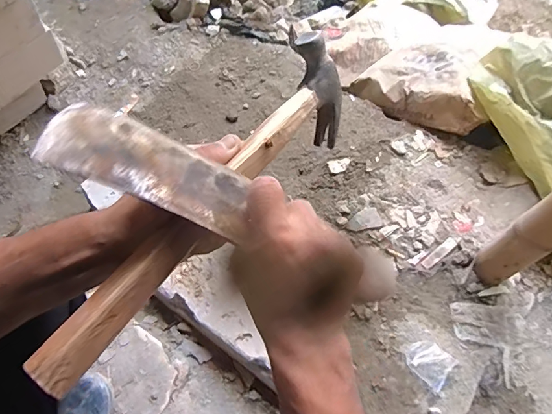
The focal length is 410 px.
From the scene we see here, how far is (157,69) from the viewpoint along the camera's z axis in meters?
1.084

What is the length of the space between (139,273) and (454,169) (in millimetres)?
970

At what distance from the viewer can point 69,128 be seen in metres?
0.227

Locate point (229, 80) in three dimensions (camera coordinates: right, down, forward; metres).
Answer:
(-0.128, -0.341, 1.087)

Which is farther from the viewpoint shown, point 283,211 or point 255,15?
point 255,15

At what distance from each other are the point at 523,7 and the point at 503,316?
178.6cm

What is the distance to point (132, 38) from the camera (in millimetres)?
1137

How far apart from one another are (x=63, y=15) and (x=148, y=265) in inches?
49.49

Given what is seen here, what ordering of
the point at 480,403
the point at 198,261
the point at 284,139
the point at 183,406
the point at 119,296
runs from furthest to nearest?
the point at 480,403 → the point at 198,261 → the point at 183,406 → the point at 284,139 → the point at 119,296

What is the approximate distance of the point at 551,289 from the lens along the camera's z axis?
112.1 centimetres

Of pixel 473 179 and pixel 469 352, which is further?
pixel 473 179

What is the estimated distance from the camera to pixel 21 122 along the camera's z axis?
99.2cm

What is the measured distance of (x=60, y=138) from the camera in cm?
22.0

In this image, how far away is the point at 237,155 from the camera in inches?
13.05

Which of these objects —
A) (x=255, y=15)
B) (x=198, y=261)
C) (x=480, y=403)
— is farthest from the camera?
(x=255, y=15)

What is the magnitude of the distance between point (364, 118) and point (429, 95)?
0.163 meters

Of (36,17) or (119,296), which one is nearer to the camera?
(119,296)

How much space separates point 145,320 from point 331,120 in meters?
0.574

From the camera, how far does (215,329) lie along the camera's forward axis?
0.723 metres

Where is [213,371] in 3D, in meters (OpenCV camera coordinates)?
(-0.121, 0.310, 0.763)

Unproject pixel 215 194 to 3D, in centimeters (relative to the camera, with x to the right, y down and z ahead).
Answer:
(-4.5, -0.9, 29.6)

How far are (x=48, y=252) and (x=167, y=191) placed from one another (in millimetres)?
130

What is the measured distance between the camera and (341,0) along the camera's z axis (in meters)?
1.618
